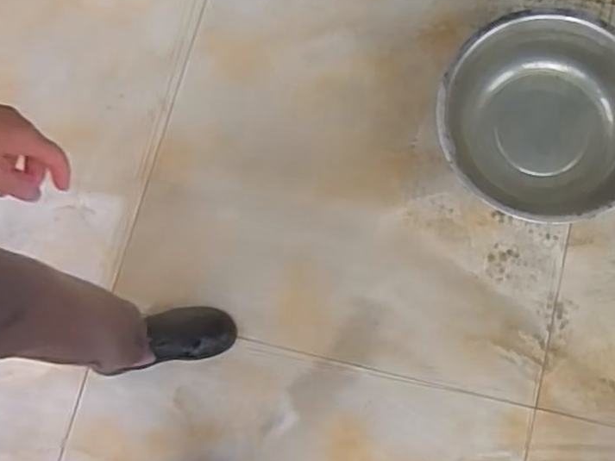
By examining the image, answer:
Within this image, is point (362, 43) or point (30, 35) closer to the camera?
point (362, 43)

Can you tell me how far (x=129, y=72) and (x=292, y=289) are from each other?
0.53m

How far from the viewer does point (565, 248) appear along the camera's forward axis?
103.1 centimetres

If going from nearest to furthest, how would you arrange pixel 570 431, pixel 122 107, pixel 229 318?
1. pixel 570 431
2. pixel 229 318
3. pixel 122 107

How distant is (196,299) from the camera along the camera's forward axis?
3.691 ft

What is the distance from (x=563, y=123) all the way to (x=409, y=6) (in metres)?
0.38

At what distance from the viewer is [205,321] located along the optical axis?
1092 mm

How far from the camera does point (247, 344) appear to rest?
43.26 inches

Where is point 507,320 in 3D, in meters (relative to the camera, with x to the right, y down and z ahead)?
(0.350, 0.159, 1.028)

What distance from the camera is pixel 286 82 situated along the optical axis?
1.18 meters

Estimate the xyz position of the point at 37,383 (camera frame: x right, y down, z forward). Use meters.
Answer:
(-0.440, 0.258, 1.118)

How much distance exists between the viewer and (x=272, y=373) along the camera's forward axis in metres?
1.09

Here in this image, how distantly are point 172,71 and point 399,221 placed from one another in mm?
520

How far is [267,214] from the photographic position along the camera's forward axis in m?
1.15

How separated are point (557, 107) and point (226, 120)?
0.60m

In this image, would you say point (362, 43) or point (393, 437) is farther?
point (362, 43)

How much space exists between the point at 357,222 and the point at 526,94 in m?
0.38

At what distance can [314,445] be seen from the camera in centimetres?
105.9

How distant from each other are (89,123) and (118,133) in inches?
2.50

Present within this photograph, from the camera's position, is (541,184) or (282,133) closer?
(541,184)

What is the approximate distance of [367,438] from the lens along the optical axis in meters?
1.04

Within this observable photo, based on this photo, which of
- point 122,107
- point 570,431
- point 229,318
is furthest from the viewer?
point 122,107

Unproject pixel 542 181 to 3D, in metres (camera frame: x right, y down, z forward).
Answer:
(0.417, -0.086, 1.037)
